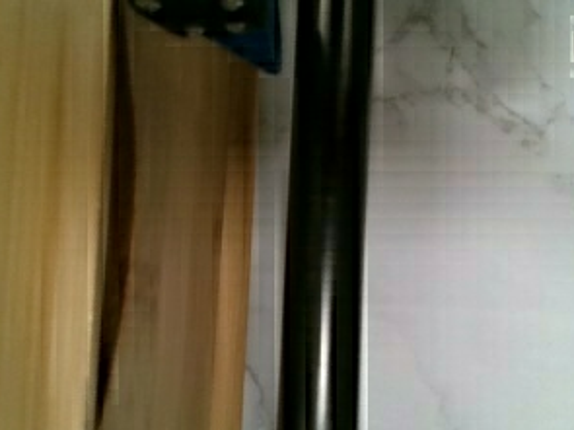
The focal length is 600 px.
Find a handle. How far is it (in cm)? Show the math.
Position in the image: (323, 244)
Edges: (286, 231), (362, 235)
Size in the image = sqrt((362 - 286)^2 + (235 - 231)^2) = 76 px
True size: about 2.0 cm
Distance from the camera = focal length * true size / size in the image = 600 * 2.0 / 76 = 15.8 cm
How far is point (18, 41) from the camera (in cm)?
12.4
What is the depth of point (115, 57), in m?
0.13
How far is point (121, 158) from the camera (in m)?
0.14
